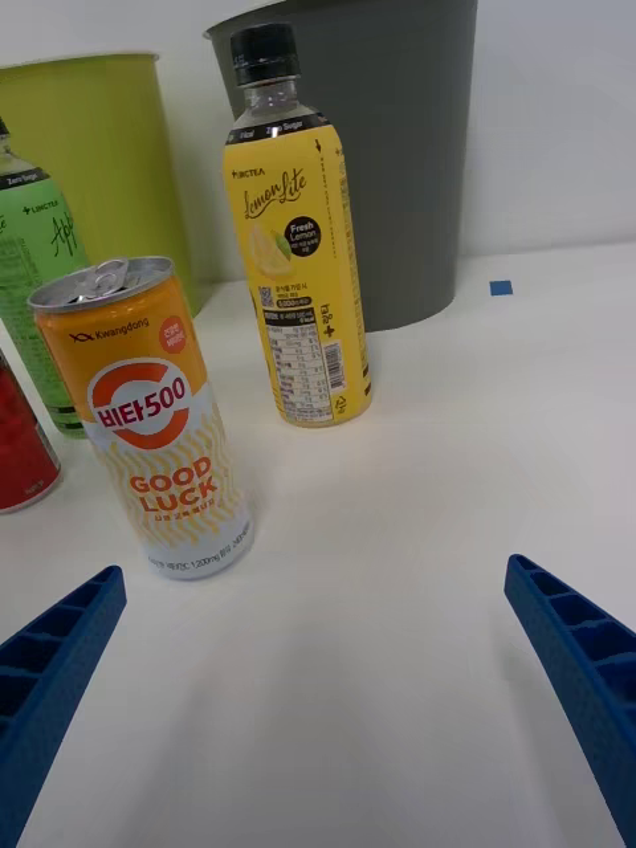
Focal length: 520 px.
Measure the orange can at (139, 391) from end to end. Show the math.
Real size ≈ 13.6 cm
Opposite edges: (94, 267), (207, 574)
Size in pixels = sqrt((207 - 94)^2 + (574 - 267)^2) = 327 px
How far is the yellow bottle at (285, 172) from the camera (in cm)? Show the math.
Real size ≈ 20.3 cm
Opposite edges: (256, 27), (335, 422)
Size in pixels = sqrt((335 - 256)^2 + (422 - 27)^2) = 403 px
Depth = focal length * real size / size in pixels = 520 * 20.3 / 403 = 26.2 cm
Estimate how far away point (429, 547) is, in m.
0.232
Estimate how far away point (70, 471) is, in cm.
33.0
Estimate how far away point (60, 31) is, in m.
0.505
